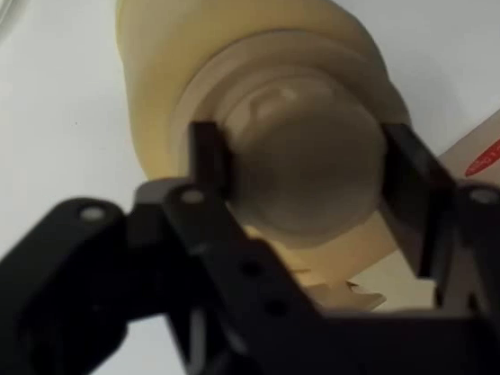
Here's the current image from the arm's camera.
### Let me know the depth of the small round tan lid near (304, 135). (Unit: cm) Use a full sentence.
In camera coordinates, the small round tan lid near (304, 135) has a depth of 15.2 cm.

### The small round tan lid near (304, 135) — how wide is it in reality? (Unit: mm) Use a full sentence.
A grasp on the small round tan lid near (304, 135) requires a jaw opening of about 35 mm.

